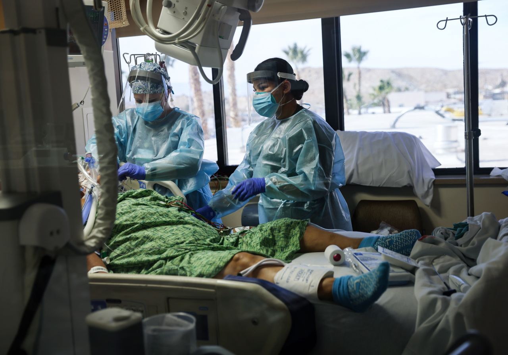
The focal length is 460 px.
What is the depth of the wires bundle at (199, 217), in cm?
238.9
